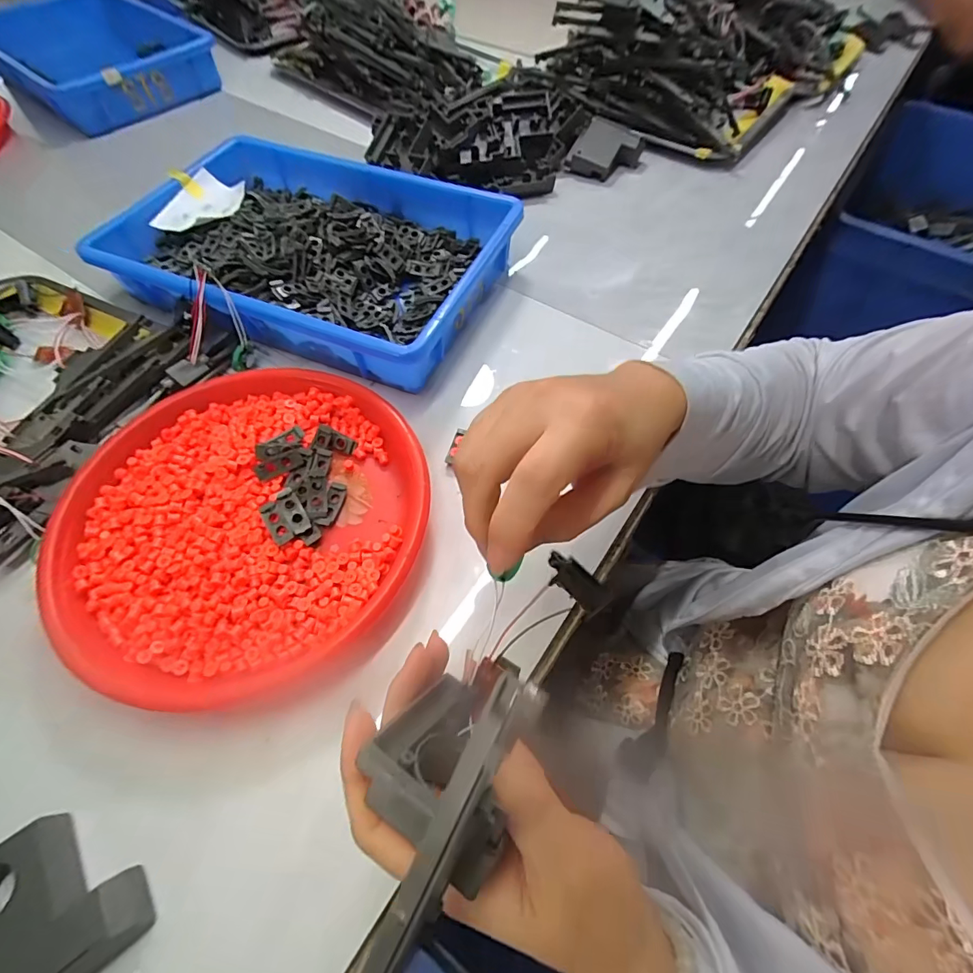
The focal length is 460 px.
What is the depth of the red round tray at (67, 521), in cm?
33.0
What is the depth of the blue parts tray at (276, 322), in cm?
46.9
